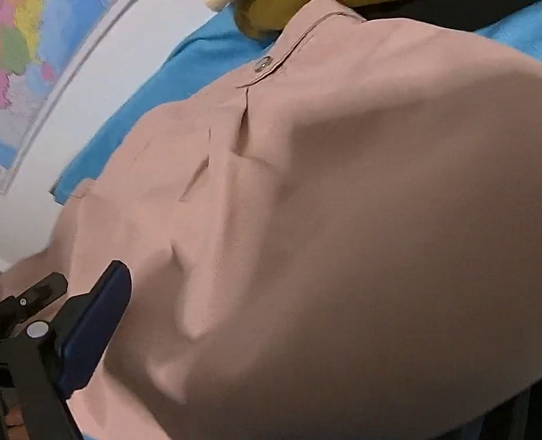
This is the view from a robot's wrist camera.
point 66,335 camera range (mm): 68
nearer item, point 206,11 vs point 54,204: point 206,11
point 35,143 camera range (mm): 497
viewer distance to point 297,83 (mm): 151
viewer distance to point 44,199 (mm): 656
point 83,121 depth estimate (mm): 459
